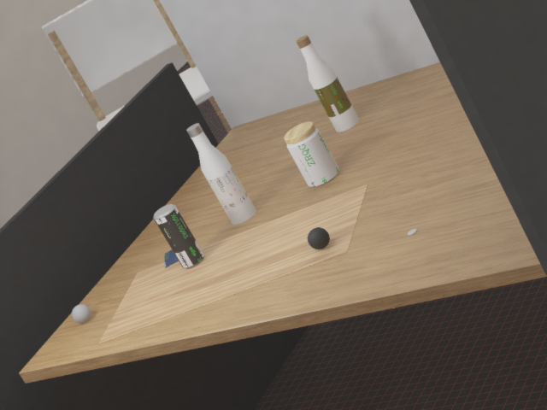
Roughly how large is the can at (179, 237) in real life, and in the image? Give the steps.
True size: about 13.8 cm
Edge pixels: (162, 208), (195, 264)
Size in pixels = sqrt((195 - 162)^2 + (264 - 208)^2) = 65 px
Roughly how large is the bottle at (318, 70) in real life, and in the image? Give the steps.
True size: about 23.8 cm
Edge pixels: (301, 37), (349, 128)
Size in pixels = sqrt((349 - 301)^2 + (128 - 37)^2) = 103 px
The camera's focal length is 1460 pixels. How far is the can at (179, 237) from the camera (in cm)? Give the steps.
Distance = focal length * true size / size in pixels = 1460 * 13.8 / 65 = 310.0 cm
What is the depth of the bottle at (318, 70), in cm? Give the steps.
Distance = focal length * true size / size in pixels = 1460 * 23.8 / 103 = 337.4 cm
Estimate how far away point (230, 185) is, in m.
3.120
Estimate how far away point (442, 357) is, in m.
3.516
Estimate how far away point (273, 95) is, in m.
3.694
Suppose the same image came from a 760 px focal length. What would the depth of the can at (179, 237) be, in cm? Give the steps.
Distance = focal length * true size / size in pixels = 760 * 13.8 / 65 = 161.4 cm
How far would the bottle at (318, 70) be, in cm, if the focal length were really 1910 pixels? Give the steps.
Distance = focal length * true size / size in pixels = 1910 * 23.8 / 103 = 441.3 cm
